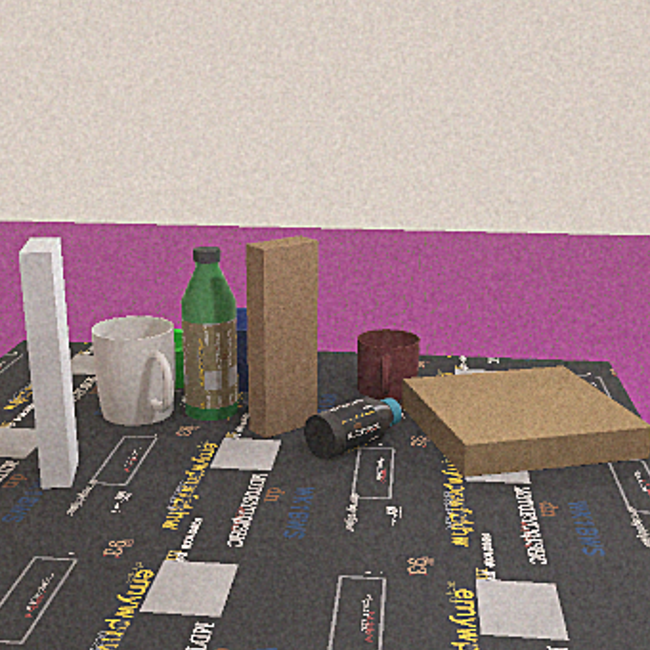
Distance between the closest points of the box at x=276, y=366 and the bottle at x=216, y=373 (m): 0.044
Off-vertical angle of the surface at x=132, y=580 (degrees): 90
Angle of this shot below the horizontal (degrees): 17
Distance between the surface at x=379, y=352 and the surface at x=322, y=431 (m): 0.187
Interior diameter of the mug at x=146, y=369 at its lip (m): 0.088
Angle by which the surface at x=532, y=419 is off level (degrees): 0
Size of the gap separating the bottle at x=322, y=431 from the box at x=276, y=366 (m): 0.049
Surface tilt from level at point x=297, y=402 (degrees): 90
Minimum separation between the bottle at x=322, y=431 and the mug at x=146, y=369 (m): 0.152
